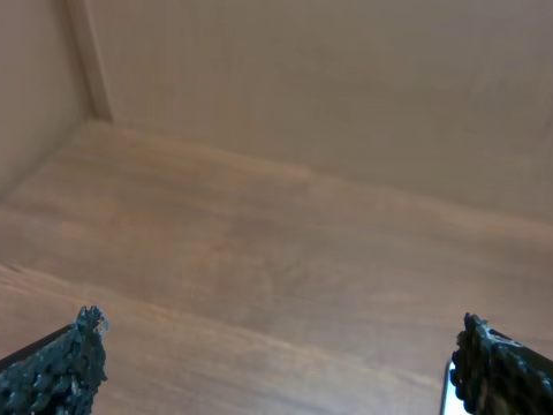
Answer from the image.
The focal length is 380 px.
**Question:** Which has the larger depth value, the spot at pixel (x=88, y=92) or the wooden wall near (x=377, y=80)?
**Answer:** spot at pixel (x=88, y=92)

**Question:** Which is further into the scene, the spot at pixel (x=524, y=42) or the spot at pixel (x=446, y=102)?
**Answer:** spot at pixel (x=446, y=102)

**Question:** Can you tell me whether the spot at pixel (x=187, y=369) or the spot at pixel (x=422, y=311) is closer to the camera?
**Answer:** spot at pixel (x=187, y=369)

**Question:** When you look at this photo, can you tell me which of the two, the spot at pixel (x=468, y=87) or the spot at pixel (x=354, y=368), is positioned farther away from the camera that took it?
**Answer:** spot at pixel (x=468, y=87)

